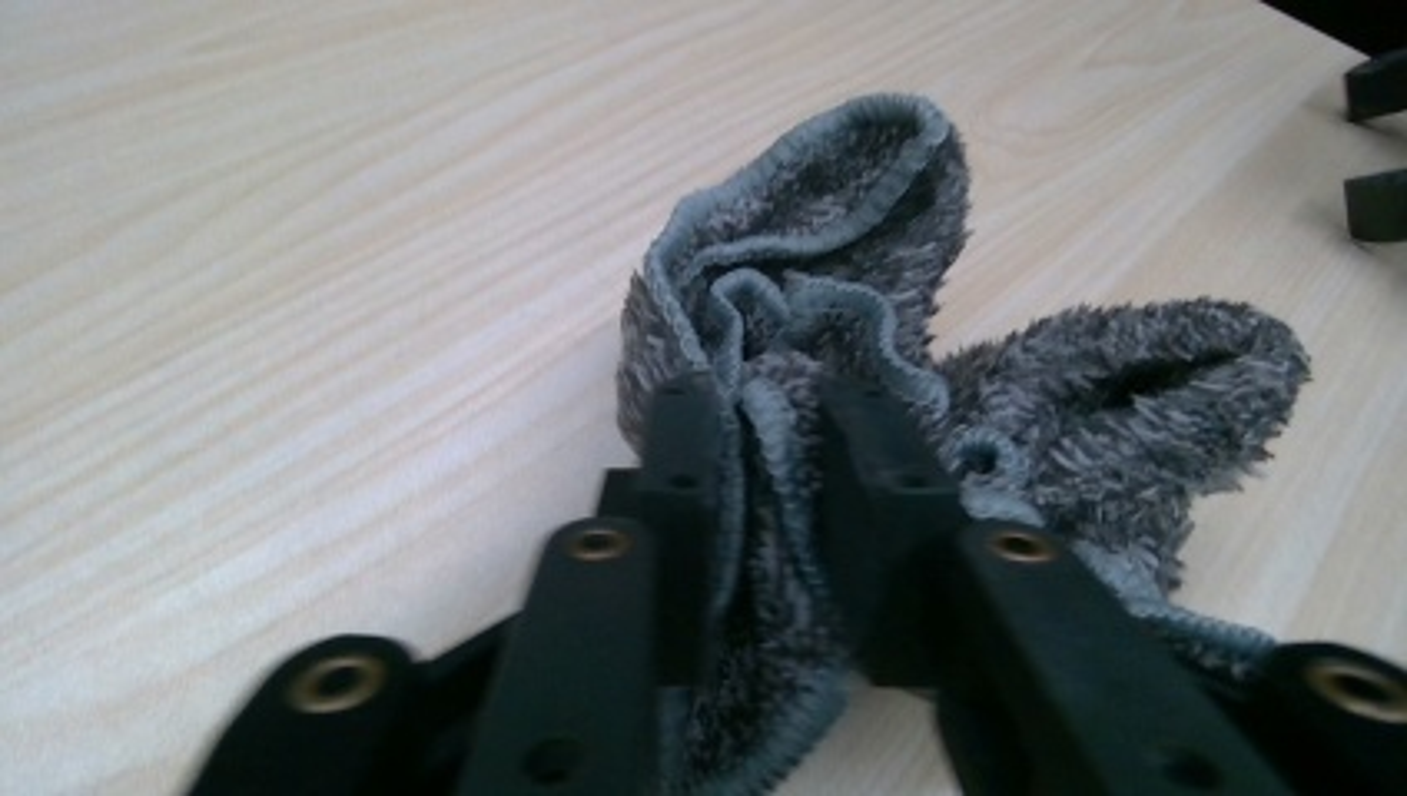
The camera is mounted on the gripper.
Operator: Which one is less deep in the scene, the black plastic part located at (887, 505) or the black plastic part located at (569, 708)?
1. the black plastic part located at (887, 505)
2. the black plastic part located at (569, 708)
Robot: 2
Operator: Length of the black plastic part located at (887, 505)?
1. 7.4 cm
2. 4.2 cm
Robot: 2
